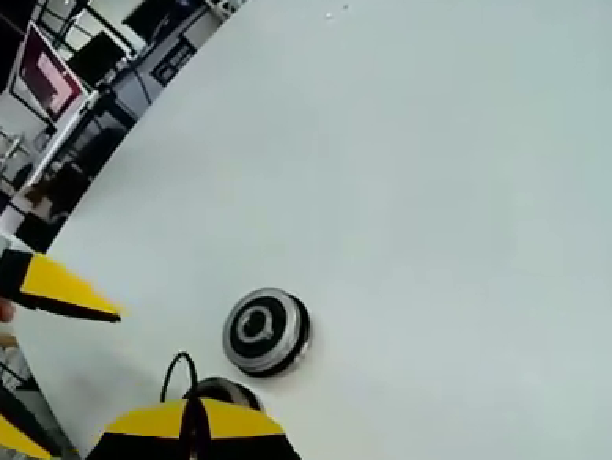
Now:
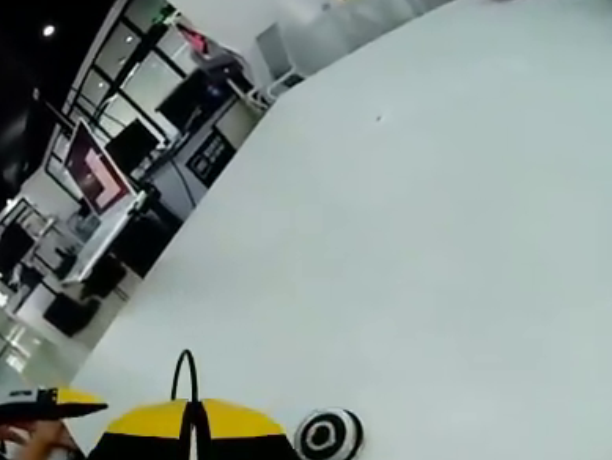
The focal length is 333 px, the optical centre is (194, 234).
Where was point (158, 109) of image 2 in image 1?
[124, 22]
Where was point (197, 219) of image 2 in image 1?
[151, 116]
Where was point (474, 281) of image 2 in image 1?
[445, 158]
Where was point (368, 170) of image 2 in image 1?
[329, 55]
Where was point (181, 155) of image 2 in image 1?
[146, 64]
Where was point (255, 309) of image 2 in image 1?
[198, 193]
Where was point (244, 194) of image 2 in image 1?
[200, 87]
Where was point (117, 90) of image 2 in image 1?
[83, 6]
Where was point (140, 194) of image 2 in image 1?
[92, 93]
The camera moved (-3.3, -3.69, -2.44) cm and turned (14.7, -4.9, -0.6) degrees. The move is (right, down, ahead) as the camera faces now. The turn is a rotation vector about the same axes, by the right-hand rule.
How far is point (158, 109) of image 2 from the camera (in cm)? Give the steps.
In image 1: (124, 22)
Lens distortion: too large to triangulate
Estimated depth ≈ 324.7 cm
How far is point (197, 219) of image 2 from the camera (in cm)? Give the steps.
In image 1: (151, 116)
Lens distortion: too large to triangulate
Estimated depth ≈ 72.6 cm
